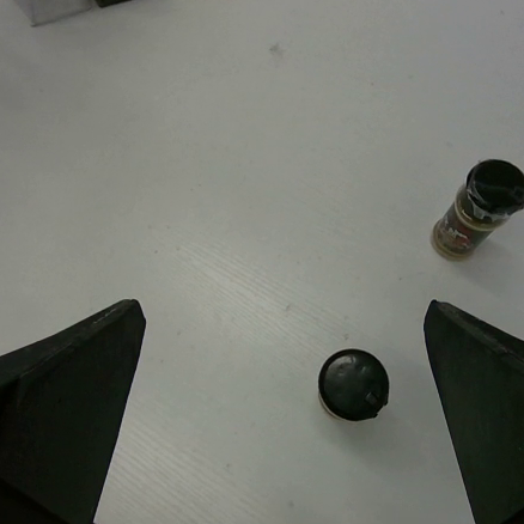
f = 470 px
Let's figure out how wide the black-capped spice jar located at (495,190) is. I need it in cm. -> 3.8cm
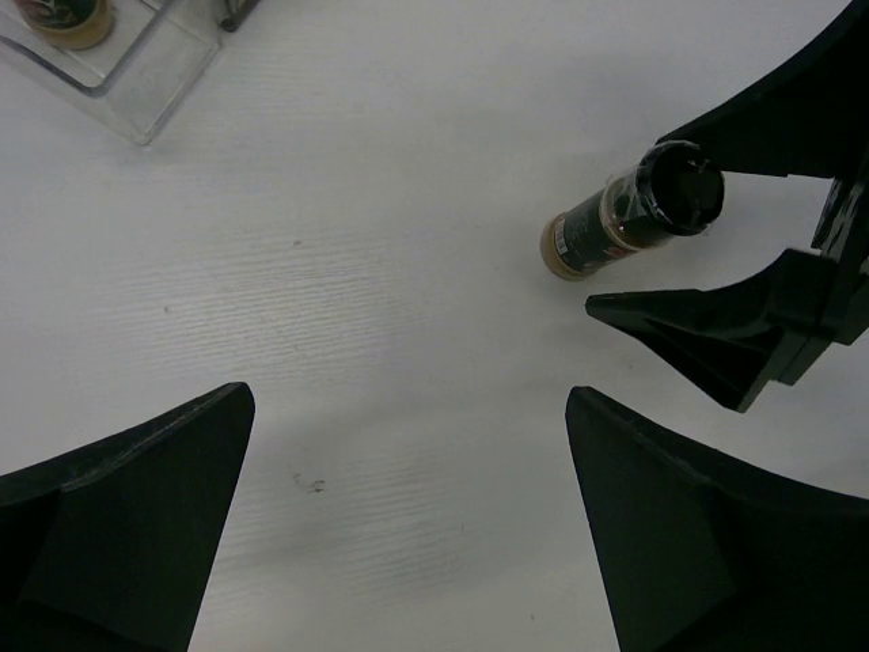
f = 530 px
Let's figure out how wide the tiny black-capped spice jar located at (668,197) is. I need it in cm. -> 3.5cm
